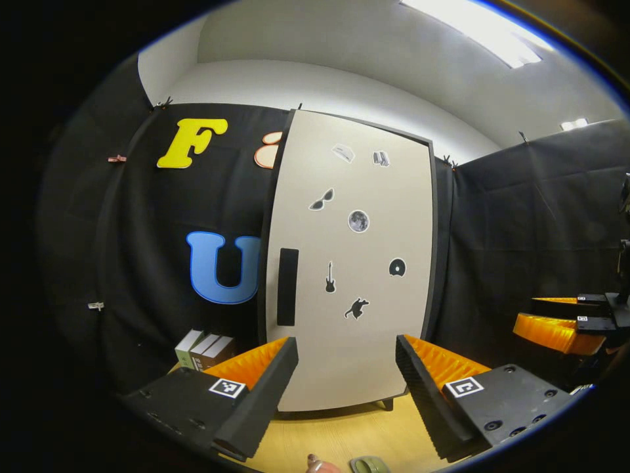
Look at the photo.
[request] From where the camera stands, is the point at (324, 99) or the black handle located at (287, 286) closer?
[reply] The black handle located at (287, 286).
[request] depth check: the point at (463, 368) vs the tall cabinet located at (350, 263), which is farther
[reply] The tall cabinet located at (350, 263).
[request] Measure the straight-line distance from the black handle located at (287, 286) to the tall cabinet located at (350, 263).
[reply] Around 13.6 cm.
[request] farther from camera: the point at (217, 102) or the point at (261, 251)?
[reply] The point at (217, 102).
